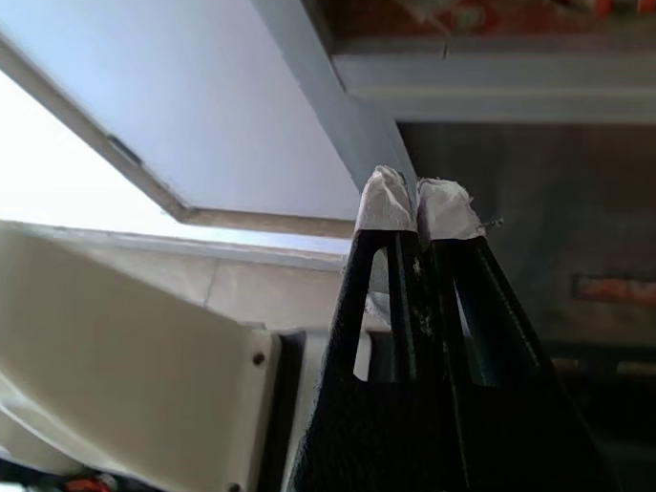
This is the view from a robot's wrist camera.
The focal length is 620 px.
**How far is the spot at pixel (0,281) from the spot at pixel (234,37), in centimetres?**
57.9

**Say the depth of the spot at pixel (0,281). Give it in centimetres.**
31.4

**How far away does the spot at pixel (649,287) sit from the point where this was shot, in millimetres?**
713

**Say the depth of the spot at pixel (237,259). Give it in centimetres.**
163.2

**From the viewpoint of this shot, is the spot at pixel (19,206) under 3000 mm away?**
yes

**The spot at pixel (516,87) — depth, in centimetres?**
43.4

